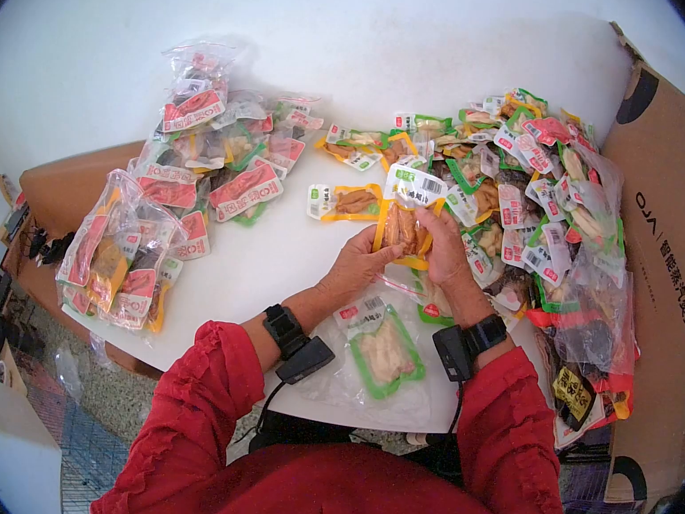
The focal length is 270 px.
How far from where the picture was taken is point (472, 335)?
293mm

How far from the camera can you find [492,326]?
0.291 meters

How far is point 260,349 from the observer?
0.965 ft

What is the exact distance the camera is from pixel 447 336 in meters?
0.299

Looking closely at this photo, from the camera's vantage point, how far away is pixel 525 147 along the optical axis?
36.4 centimetres

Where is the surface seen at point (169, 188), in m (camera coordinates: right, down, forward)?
(-0.321, -0.128, 0.423)

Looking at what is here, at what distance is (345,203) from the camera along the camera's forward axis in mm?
468

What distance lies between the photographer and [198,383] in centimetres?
24.4

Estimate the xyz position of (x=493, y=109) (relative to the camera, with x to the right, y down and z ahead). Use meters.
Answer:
(0.298, -0.289, 0.416)

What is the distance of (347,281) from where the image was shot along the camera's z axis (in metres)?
0.332

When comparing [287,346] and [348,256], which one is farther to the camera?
[348,256]

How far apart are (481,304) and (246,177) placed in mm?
444

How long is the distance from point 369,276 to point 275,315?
0.125 meters

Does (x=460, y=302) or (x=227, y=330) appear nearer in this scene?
(x=227, y=330)

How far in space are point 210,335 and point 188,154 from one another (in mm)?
366

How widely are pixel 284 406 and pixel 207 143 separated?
470 millimetres

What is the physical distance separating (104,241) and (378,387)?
476mm

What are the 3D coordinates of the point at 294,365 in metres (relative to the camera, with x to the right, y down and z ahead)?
(-0.057, 0.130, 0.305)

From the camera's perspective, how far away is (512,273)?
0.381 m

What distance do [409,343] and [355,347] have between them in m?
0.072
